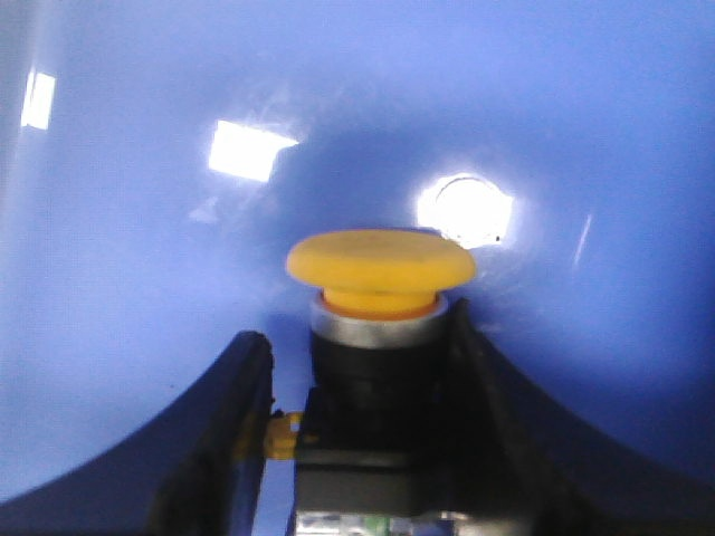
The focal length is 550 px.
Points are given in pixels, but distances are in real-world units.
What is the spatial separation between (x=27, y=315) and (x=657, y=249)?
0.15m

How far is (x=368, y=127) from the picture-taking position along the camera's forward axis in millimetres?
126

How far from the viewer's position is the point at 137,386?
0.434 ft

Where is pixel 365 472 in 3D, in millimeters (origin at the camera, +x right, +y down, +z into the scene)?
(1, 40, 97)

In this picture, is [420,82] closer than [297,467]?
No

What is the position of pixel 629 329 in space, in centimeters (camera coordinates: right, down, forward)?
(6.3, 1.9, 12.8)

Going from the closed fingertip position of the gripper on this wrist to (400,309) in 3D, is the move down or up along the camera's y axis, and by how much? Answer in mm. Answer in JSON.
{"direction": "up", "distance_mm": 21}

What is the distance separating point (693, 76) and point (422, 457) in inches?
3.94

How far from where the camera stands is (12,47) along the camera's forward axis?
119 mm

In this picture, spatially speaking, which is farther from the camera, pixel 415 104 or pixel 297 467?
pixel 415 104

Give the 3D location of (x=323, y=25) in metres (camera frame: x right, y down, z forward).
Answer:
(-0.008, -0.049, 0.124)

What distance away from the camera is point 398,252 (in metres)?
0.11

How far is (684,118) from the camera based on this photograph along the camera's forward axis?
0.404 ft

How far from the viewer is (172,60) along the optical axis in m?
0.12

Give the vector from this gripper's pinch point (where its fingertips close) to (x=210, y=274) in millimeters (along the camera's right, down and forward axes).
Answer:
(-34, -26, 13)

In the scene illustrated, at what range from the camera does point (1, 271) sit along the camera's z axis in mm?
128

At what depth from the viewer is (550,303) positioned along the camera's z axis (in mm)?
128

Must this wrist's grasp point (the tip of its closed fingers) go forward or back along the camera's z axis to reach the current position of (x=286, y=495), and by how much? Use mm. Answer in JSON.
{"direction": "forward", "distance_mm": 21}

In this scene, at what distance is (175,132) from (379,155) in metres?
0.05

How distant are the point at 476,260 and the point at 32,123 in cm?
10.4

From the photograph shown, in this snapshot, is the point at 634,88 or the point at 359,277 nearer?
the point at 359,277

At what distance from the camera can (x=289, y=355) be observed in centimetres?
13.1

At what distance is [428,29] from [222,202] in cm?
6.1

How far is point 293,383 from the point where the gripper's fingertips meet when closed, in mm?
22
